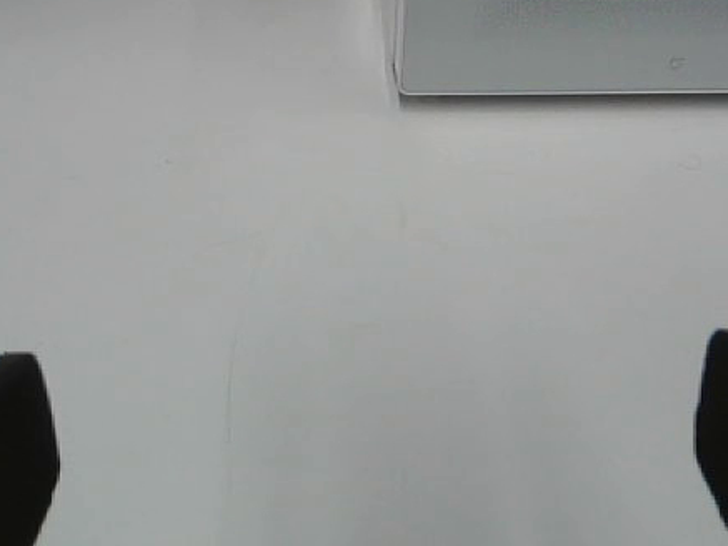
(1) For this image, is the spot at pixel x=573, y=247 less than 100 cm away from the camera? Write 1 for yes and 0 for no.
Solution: 1
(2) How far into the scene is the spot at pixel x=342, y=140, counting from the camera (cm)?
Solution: 52.3 cm.
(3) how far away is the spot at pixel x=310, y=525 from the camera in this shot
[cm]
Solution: 37.4 cm.
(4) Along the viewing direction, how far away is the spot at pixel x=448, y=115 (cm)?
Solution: 53.8 cm.
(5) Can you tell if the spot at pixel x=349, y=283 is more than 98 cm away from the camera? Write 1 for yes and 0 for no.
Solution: 0
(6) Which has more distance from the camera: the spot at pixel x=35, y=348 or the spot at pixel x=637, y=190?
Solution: The spot at pixel x=637, y=190.
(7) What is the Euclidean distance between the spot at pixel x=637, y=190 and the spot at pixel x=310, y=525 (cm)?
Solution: 27.9 cm.
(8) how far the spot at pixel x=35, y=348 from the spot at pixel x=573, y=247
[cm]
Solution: 29.6 cm.
